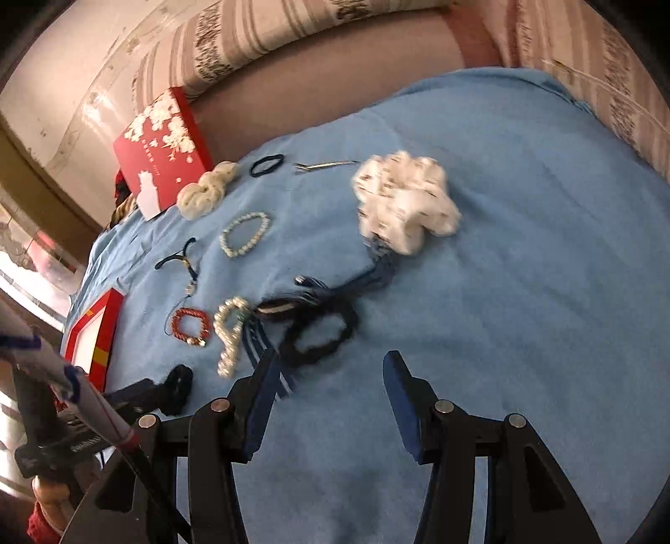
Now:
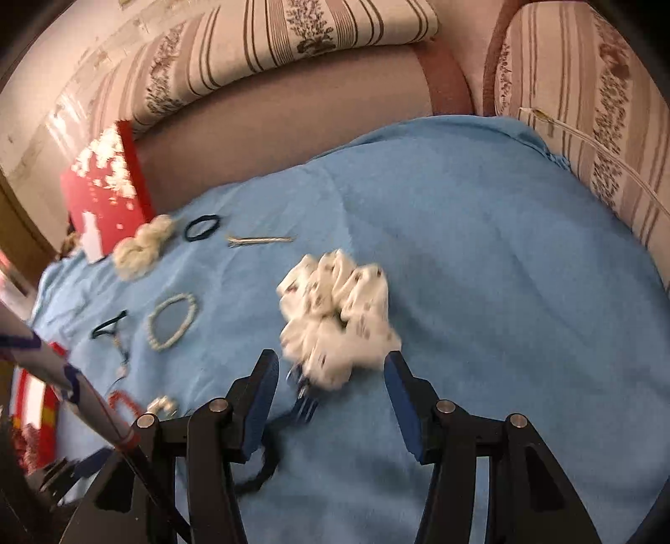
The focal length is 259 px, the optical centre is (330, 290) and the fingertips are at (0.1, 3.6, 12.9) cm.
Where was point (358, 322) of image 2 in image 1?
[425, 190]
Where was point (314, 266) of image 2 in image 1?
[382, 161]
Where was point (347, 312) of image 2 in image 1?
[414, 187]
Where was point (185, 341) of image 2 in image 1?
[259, 248]
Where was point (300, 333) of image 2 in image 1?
[376, 207]
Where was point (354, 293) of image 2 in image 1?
[419, 175]
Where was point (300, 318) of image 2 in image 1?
[375, 195]
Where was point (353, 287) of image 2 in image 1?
[417, 171]
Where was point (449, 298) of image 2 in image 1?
[496, 189]
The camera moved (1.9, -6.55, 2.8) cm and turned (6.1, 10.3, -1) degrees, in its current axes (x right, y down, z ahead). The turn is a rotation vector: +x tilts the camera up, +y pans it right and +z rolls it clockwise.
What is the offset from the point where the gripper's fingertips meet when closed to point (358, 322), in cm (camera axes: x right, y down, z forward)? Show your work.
Match in image 1: (425, 190)
Lens distortion: too large to triangulate
Estimated depth ~ 13.8 cm
Right of the camera = (x - centre x) * depth / focal length = (358 - 330) * 13.8 / 259 = 1.5 cm
Down from the camera = (y - centre y) * depth / focal length = (322 - 290) * 13.8 / 259 = 1.7 cm
From the fingertips = (right, down, depth) - fingertips = (1.5, 1.7, 13.8) - (0.1, 3.6, 12.9) = (1.4, -1.9, 0.9) cm
Would closing now pinch that exact spot? maybe
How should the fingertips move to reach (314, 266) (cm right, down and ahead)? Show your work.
Match in image 1: (382, 161)
Lens distortion: too large to triangulate
Estimated depth ~ 16.8 cm
Right of the camera = (x - centre x) * depth / focal length = (314 - 330) * 16.8 / 259 = -1.0 cm
Down from the camera = (y - centre y) * depth / focal length = (266 - 290) * 16.8 / 259 = -1.6 cm
From the fingertips = (right, down, depth) - fingertips = (-1.0, -1.6, 16.8) - (0.1, 3.6, 12.9) = (-1.1, -5.2, 3.9) cm
Would closing now pinch that exact spot? no
